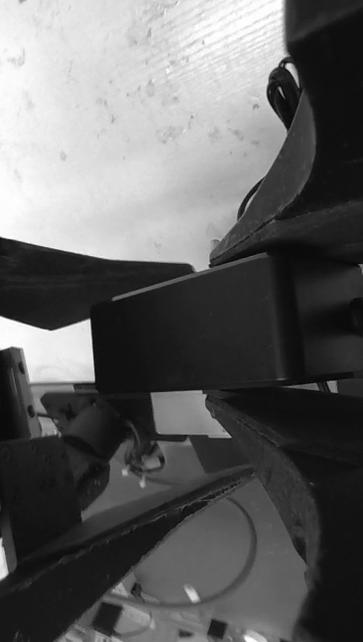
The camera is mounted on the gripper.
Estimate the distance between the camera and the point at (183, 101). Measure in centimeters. 29.7 centimetres
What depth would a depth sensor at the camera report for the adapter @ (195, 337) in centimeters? 10.9 centimetres
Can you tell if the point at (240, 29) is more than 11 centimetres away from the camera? yes
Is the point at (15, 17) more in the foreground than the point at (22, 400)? no
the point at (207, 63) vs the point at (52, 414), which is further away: the point at (52, 414)
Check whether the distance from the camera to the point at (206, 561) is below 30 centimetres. no
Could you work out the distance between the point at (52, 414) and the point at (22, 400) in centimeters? 40.9 centimetres
